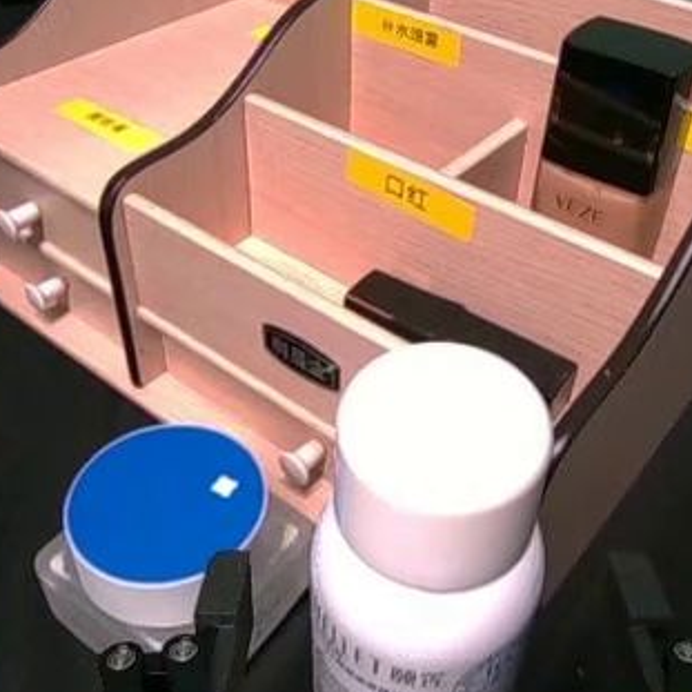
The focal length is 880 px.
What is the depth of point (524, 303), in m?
0.270
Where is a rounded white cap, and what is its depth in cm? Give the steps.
Pixel: (435, 499)
Edge pixels: (434, 591), (450, 343)
Size in pixels = √((450 − 434)² + (591 − 343)²) = 249 px
True size ≈ 4.1 cm
Depth = focal length × true size / size in pixels = 880 × 4.1 / 249 = 14.5 cm
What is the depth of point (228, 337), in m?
0.282
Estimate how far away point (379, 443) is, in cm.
13.9
